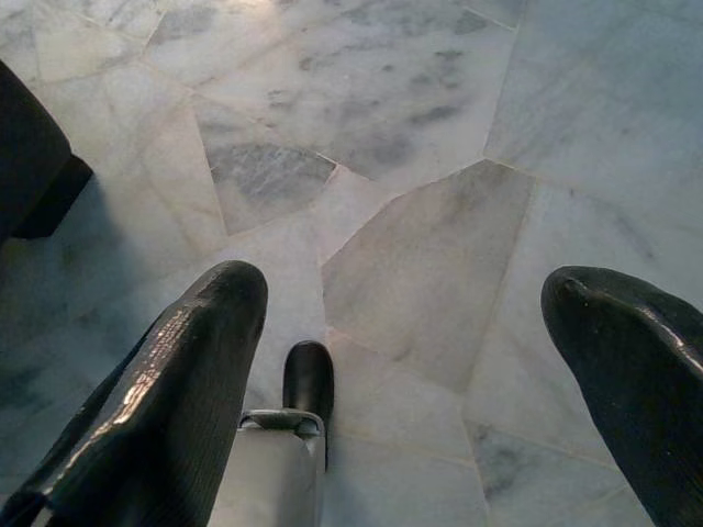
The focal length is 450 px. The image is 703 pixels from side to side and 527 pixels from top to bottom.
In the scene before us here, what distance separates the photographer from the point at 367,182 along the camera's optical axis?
2.220ft

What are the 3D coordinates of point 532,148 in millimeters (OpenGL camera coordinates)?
(279, 169, -685)

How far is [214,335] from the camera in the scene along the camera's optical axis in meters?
0.072

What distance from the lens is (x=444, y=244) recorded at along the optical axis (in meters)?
0.659

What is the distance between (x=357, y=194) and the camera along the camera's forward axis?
67.3 centimetres

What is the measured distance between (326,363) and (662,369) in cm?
58.0

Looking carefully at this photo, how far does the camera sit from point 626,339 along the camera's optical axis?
74 millimetres

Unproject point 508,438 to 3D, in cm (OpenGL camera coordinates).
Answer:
(21.6, -25.3, -61.1)

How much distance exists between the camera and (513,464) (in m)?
0.606

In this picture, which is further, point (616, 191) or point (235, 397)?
point (616, 191)

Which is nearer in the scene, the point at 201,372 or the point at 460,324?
the point at 201,372

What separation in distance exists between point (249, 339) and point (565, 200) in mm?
681

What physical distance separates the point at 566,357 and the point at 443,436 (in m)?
0.573

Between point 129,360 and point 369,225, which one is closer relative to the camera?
point 129,360

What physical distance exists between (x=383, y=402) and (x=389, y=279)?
175 mm

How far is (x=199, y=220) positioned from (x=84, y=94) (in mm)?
298

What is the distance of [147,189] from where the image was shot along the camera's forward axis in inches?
26.94

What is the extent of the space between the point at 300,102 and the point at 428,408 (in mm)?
503

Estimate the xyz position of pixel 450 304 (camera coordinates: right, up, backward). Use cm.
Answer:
(14.3, -6.9, -64.3)

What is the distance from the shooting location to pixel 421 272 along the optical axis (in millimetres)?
652

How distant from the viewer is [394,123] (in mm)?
693
